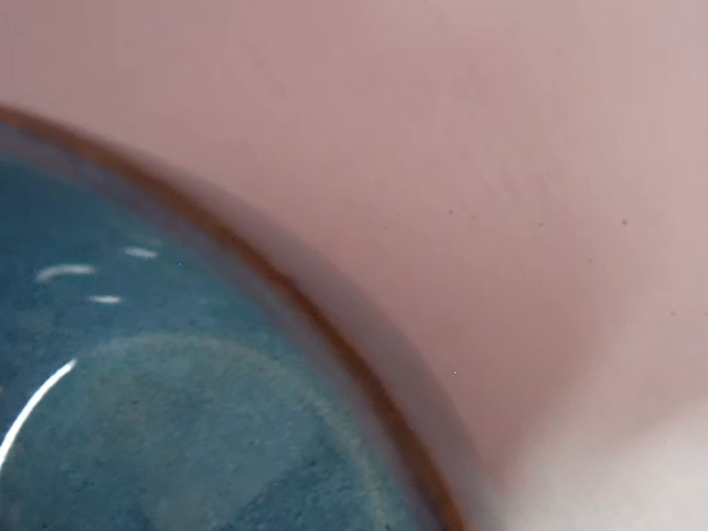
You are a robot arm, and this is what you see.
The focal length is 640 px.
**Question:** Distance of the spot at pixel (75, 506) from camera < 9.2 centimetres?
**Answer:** No

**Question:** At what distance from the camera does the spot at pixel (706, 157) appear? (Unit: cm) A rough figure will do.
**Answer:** 11

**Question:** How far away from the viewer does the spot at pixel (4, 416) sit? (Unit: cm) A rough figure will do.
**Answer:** 14

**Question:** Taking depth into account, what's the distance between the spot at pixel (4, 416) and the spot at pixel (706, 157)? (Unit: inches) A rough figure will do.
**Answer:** 5

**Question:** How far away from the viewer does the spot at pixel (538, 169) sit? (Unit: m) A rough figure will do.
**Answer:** 0.12

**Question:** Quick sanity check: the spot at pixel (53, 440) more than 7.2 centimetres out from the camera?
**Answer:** Yes

